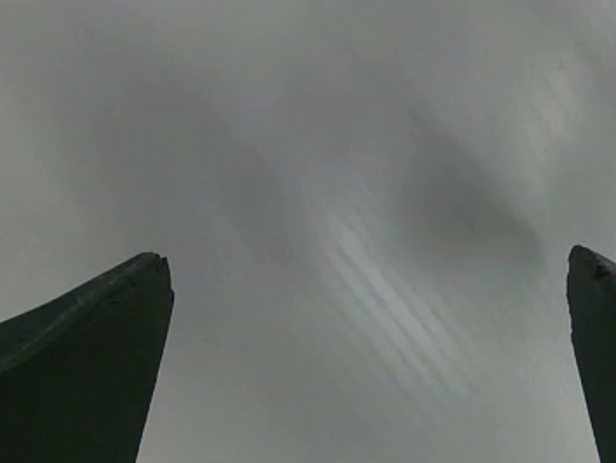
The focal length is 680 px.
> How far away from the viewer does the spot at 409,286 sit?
About 17.3 cm.
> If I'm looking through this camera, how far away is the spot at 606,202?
About 15.5 cm.
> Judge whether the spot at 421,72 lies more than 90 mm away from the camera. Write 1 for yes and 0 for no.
1
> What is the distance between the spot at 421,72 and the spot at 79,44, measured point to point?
About 8.7 cm.
